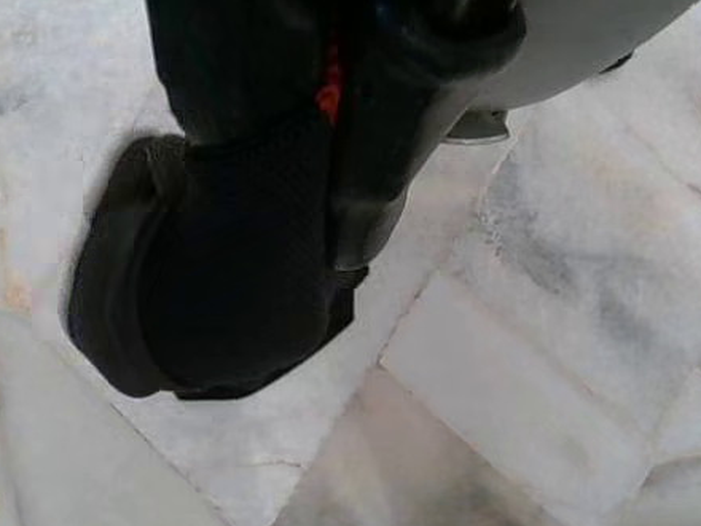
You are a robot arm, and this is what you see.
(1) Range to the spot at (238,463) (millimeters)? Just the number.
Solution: 636
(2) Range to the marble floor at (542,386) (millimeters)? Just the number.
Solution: 665
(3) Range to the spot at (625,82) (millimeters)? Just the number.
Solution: 652
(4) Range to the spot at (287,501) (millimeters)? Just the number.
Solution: 645
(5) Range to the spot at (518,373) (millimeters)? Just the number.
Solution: 661
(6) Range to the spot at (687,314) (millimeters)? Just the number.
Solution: 677
